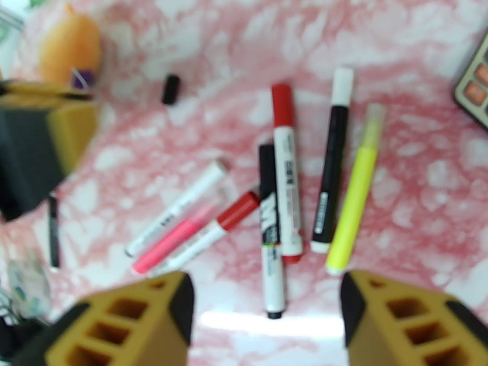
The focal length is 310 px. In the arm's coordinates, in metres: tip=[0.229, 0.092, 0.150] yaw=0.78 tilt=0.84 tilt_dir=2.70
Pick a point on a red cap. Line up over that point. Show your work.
Red cap: at (280, 90)
Spot straight below the gripper: (337, 254)
Gap right in the picture ≈ -0.040 m
Gap up in the picture ≈ 0.132 m
Picture right, in the arm's axes = (cos(yaw), sin(yaw)) = (cos(0.78), sin(0.78)) = (0.711, 0.703)
Picture up, in the arm's axes = (-sin(yaw), cos(yaw)) = (-0.703, 0.711)
Move = gap right × picture right + gap up × picture up = -0.040 × (0.711, 0.703) + 0.132 × (-0.703, 0.711) = (-0.121, 0.066) m
Goal = tip + move = (0.229, 0.092) + (-0.121, 0.066) = (0.108, 0.158) m
Distance to move = √((-0.121)² + 0.066²) = 0.138 m
Lined up before the move (within 0.02 m)? 0.138 ≥ 0.02, so no
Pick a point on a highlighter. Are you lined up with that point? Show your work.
Highlighter: at (358, 189)
Spot straight below the gripper: (337, 254)
Gap right in the picture ≈ 0.017 m
Gap up in the picture ≈ 0.047 m
Picture right, in the arm's axes = (cos(yaw), sin(yaw)) = (cos(0.78), sin(0.78)) = (0.711, 0.703)
Picture up, in the arm's axes = (-sin(yaw), cos(yaw)) = (-0.703, 0.711)
Move = gap right × picture right + gap up × picture up = 0.017 × (0.711, 0.703) + 0.047 × (-0.703, 0.711) = (-0.021, 0.045) m
Goal = tip + move = (0.229, 0.092) + (-0.021, 0.045) = (0.208, 0.137) m
Distance to move = √((-0.021)² + 0.045²) = 0.050 m
Lined up (within 0.02 m)? 0.050 ≥ 0.02, so no
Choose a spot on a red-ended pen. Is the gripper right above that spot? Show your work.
Red-ended pen: at (247, 204)
Spot straight below the gripper: (337, 254)
Gap right in the picture ≈ -0.070 m
Gap up in the picture ≈ 0.041 m
Picture right, in the arm's axes = (cos(yaw), sin(yaw)) = (cos(0.78), sin(0.78)) = (0.711, 0.703)
Picture up, in the arm's axes = (-sin(yaw), cos(yaw)) = (-0.703, 0.711)
Move = gap right × picture right + gap up × picture up = -0.070 × (0.711, 0.703) + 0.041 × (-0.703, 0.711) = (-0.079, -0.020) m
Goal = tip + move = (0.229, 0.092) + (-0.079, -0.020) = (0.150, 0.072) m
Distance to move = √((-0.079)² + (-0.020)²) = 0.081 m
Lined up (within 0.02 m)? 0.081 ≥ 0.02, so no
